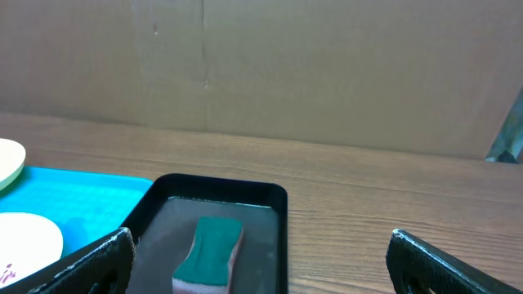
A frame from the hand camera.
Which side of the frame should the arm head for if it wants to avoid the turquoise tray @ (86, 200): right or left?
right
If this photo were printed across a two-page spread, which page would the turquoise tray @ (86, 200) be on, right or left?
left
